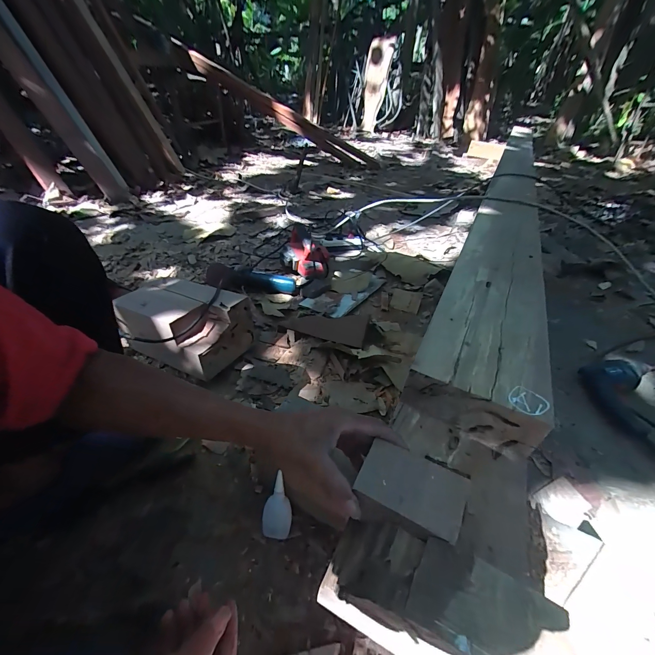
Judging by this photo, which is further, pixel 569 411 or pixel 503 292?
pixel 569 411

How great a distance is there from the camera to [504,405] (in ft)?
1.21

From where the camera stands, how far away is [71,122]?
5.235ft

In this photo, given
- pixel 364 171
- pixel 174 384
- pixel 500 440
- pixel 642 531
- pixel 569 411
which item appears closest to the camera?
pixel 174 384

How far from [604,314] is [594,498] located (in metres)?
0.72

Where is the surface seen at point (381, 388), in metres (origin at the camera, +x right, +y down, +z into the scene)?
(0.125, 0.141, 0.712)

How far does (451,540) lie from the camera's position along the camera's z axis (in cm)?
26.2

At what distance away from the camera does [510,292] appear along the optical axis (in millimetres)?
570

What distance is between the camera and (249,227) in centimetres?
144.7

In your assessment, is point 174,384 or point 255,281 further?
point 255,281

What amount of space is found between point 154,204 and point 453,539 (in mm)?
2041

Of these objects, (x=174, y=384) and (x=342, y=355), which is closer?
(x=174, y=384)

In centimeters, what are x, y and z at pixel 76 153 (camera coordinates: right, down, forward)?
(-126.9, -88.0, 156.2)

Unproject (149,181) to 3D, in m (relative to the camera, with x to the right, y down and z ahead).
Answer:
(-1.084, -0.889, 1.879)

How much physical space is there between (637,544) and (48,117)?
8.404ft

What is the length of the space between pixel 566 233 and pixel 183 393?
189.0cm

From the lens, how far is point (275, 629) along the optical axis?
1.328 feet

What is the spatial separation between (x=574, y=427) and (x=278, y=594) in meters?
0.66

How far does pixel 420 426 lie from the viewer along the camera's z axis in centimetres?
41.9

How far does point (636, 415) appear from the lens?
669 mm

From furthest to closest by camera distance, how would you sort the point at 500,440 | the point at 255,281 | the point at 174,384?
the point at 255,281 → the point at 500,440 → the point at 174,384

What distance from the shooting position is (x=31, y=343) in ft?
0.87

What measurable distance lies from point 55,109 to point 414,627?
2.32 meters
